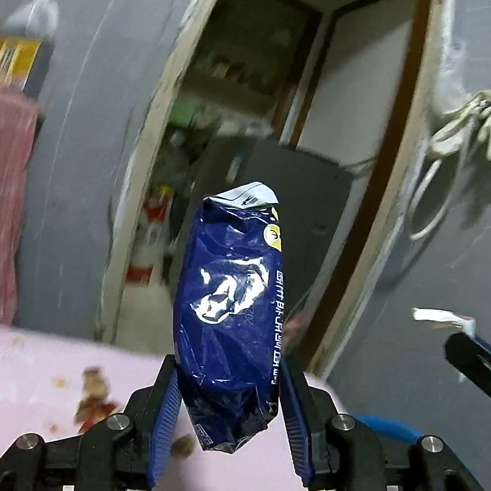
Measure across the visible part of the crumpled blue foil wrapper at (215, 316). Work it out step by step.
Real size: about 4.3 cm
Opposite edges: (174, 316), (282, 318)
Size in the image = sqrt((282 - 174)^2 + (318 - 316)^2) = 108 px
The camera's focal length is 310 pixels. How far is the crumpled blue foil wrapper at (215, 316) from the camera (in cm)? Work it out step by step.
Distance = focal length * real size / size in the image = 310 * 4.3 / 108 = 12.3 cm
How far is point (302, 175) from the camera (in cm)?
109.2
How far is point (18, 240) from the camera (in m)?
0.498
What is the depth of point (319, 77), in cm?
155.6
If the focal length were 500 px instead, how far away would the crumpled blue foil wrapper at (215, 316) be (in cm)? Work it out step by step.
Distance = focal length * real size / size in the image = 500 * 4.3 / 108 = 19.9 cm
